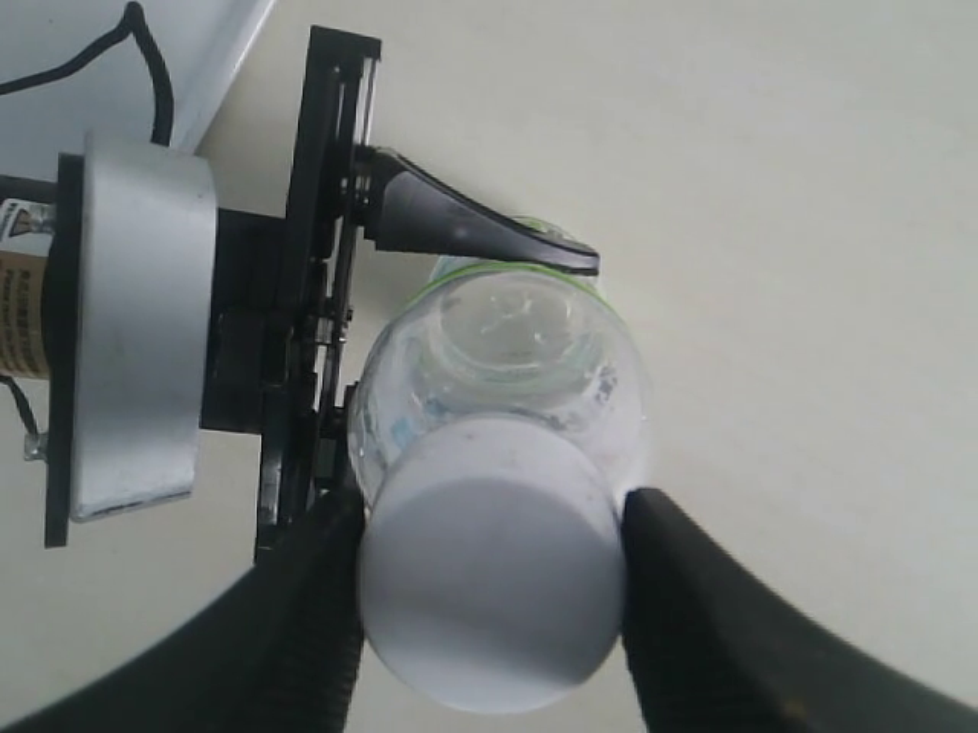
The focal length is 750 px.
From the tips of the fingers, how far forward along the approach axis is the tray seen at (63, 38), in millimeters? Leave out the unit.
277
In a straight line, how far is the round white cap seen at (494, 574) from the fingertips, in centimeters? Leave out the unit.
1.7
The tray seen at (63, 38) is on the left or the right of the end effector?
left
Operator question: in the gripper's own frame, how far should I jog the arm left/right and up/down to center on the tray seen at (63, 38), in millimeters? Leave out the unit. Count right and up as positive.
(-193, 80)
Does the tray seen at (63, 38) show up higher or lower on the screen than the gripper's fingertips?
higher
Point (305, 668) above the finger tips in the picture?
no
